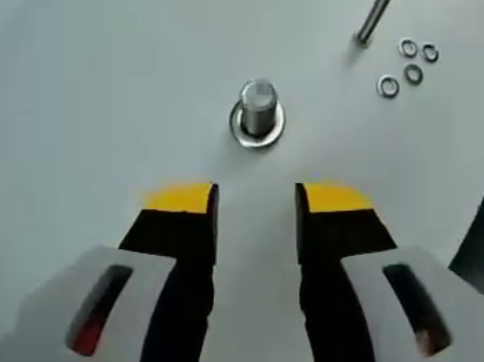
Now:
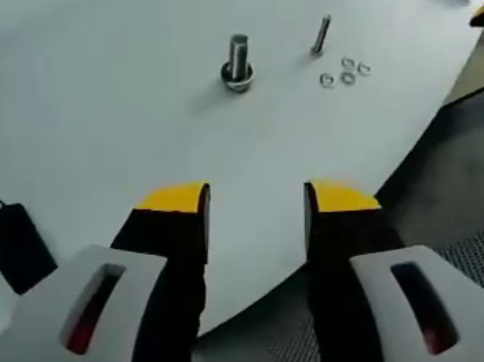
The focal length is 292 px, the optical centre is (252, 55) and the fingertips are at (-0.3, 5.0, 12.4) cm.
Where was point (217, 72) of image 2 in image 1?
[225, 122]
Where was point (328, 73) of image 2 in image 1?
[389, 74]
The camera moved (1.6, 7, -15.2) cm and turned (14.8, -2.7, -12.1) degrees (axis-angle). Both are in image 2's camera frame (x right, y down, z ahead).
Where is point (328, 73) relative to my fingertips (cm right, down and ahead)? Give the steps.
In image 1: (389, 74)
Lens distortion: noticeable, but triangulation still works here
With the camera's turn undone = (389, 74) rotated by (-14.8, 2.7, 12.1) degrees = (400, 187)
Shift in y = 187 − 73 = 114 px
Pixels from centre = 187 − 55 = 132 px
Depth = (focal length × move down − pixels from centre × move ahead) ÷ shift = (292 × 7 − 132 × (-15.2)) ÷ 114 = (2044 − (-2006.4)) ÷ 114 = 4050.4 ÷ 114 = 35.5 cm
Right of the camera ≈ 9.6 cm
Down from the camera ≈ 2.3 cm
Offset = (right, down, depth) − fingertips = (9.6, 2.3, 35.5) − (-0.3, 5.0, 12.4) = (9.9, -2.7, 23.1) cm
Between the fingers? no
